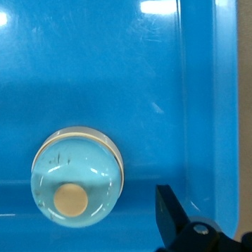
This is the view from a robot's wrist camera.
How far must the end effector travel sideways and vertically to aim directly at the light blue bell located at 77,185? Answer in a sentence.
Centering the claw on the light blue bell located at 77,185 means moving it 0.002 m to the right and 0.005 m up.
